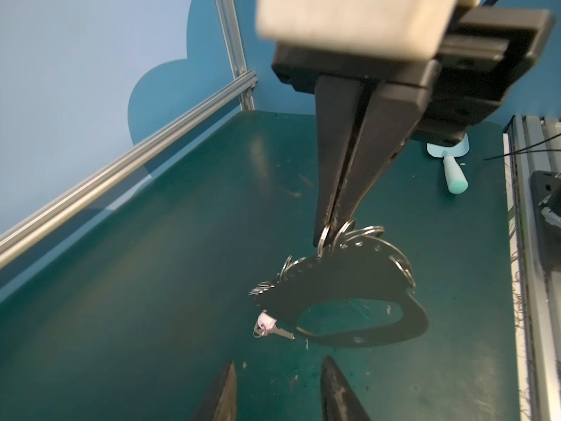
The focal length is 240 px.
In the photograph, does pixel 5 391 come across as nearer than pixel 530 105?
Yes

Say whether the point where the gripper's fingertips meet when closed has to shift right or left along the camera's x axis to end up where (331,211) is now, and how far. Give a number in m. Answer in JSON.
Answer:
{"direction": "right", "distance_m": 0.030}

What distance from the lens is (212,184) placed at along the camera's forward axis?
1.781 ft

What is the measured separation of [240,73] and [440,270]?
0.727 m

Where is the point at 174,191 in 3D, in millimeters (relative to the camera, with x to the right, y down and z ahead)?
(-246, -38, 547)

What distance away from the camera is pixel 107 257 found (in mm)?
427

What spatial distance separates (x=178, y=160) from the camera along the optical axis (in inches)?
25.37

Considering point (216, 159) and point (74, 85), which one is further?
point (216, 159)

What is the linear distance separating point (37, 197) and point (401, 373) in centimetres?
62.1

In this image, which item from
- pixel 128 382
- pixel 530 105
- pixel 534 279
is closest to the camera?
pixel 128 382

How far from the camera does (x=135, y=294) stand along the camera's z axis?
0.361 metres

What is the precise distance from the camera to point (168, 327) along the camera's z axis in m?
0.313

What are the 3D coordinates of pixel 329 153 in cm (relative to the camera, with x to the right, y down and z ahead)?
(2.4, -2.5, 11.8)

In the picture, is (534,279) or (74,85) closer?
(534,279)

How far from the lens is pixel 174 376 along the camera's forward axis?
26.7 centimetres

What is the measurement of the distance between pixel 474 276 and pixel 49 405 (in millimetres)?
560

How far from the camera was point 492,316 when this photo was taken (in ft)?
0.887

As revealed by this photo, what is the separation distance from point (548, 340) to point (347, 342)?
0.213 m

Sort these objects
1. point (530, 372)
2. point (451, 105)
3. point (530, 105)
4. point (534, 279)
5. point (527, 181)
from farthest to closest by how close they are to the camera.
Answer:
1. point (530, 105)
2. point (527, 181)
3. point (534, 279)
4. point (530, 372)
5. point (451, 105)

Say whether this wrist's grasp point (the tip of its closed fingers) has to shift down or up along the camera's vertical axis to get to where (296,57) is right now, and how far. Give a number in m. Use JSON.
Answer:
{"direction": "up", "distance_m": 0.124}

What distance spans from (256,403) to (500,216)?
430 millimetres

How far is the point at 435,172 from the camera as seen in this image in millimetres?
461

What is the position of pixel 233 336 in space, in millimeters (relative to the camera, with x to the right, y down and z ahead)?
(-61, 154, 293)

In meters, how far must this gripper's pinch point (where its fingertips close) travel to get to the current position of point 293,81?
0.130

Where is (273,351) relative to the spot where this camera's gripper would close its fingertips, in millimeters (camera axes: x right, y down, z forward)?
(-6, 100, 184)

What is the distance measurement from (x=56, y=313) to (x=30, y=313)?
0.052 metres

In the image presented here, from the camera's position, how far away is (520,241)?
1.101 feet
